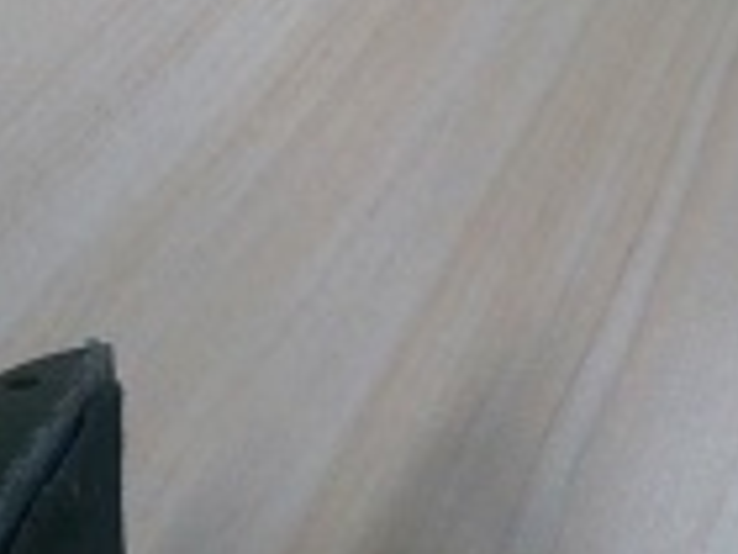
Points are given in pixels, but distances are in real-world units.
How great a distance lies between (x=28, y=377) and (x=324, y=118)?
0.258 ft

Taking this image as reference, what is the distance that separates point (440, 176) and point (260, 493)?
52mm

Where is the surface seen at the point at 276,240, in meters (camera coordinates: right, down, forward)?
(-0.012, -0.005, 0.147)

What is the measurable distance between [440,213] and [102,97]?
0.154 ft

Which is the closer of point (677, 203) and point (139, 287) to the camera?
point (139, 287)

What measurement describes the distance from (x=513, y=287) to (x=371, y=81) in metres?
0.036

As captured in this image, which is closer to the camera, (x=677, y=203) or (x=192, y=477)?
(x=192, y=477)

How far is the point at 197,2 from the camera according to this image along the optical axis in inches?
6.34

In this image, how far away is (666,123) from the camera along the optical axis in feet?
0.568

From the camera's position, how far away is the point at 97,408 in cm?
8.7

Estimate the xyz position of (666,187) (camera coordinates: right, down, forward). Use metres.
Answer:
(0.043, -0.013, 0.168)

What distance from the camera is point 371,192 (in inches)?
6.08

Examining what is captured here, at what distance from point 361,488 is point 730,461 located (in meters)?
0.051

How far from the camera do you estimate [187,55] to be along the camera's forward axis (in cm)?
15.6

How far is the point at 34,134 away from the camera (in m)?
0.145

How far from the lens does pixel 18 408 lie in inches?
3.22

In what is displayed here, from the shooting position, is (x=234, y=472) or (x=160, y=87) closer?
(x=234, y=472)

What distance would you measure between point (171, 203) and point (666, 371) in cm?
6.9

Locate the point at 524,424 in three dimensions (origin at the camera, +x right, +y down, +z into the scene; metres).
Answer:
(0.020, 0.019, 0.145)

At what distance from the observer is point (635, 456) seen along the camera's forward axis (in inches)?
5.78

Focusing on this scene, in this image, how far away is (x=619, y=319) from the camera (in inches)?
6.13
